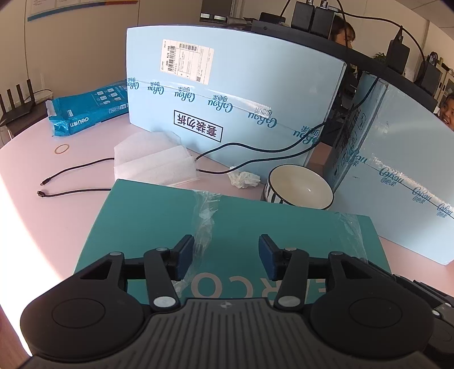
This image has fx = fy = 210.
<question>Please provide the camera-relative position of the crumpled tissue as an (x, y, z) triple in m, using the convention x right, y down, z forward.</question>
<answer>(0.034, -0.020, 0.387)</answer>
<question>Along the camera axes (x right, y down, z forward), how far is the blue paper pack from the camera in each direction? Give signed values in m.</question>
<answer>(-0.401, -0.226, 0.479)</answer>
